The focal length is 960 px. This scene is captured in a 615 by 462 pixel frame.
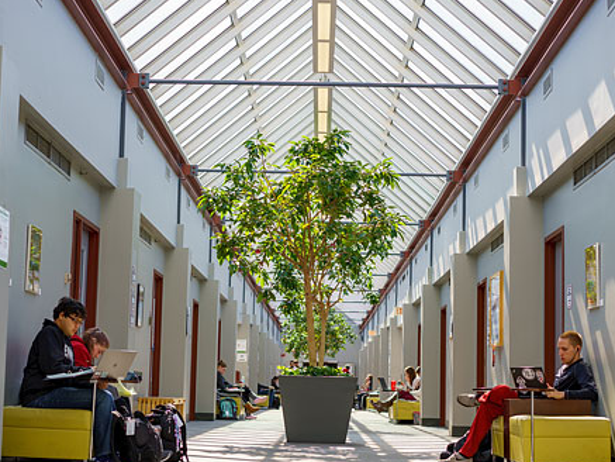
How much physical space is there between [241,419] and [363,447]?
24.9ft

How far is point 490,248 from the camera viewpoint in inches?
499

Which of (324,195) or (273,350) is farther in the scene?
(273,350)

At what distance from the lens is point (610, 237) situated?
7.50m

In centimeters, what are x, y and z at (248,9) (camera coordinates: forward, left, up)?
(1085, 67, 251)

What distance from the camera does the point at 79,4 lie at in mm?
8178

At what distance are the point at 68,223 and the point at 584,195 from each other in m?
4.63

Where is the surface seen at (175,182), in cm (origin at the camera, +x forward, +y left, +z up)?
(1397, 193, 71)

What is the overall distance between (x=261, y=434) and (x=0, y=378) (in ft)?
22.7

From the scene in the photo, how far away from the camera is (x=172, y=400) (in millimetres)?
10556

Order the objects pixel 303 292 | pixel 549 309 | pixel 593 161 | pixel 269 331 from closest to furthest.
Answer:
pixel 593 161 < pixel 549 309 < pixel 303 292 < pixel 269 331

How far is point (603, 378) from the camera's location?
7.61 m

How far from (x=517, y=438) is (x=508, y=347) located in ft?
8.90

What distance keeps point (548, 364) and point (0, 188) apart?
5.93 m

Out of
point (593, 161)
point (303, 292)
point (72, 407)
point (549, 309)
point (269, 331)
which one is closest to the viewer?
point (72, 407)

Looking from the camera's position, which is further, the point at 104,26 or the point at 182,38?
the point at 182,38

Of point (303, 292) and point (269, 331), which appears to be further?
point (269, 331)

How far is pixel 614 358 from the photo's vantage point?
729 cm

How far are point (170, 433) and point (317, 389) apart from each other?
327 cm

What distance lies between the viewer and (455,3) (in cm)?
981

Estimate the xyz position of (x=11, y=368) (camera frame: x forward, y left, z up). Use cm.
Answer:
(709, 220, -102)

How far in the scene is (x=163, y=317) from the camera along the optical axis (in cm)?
1404

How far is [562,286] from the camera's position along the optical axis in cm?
936
